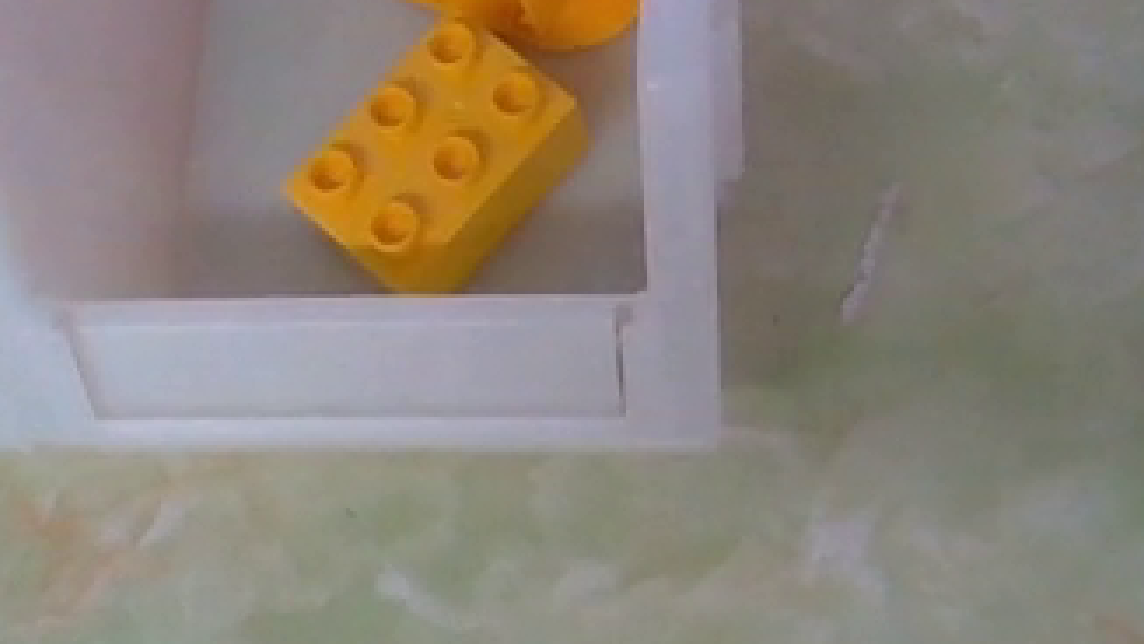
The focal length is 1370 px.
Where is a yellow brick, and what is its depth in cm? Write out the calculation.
Pixel: (432, 173)
Endpoints: (355, 255), (527, 66)
Span in pixels = √((527 - 355)² + (255 - 66)²) = 256 px
True span ≈ 4.6 cm
Depth = focal length · true span / span in pixels = 1370 · 4.6 / 256 = 24.6 cm
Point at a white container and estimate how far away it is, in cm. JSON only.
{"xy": [113, 8], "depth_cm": 24.4}
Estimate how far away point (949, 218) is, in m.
0.258
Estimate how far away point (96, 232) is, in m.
0.237
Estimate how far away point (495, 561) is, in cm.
25.2
